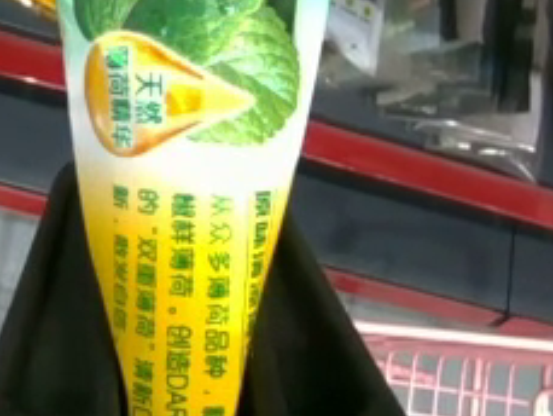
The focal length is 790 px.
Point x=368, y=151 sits 0.78m from the camera.
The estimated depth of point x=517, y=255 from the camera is 1.31m.
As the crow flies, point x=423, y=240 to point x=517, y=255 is 0.15m.
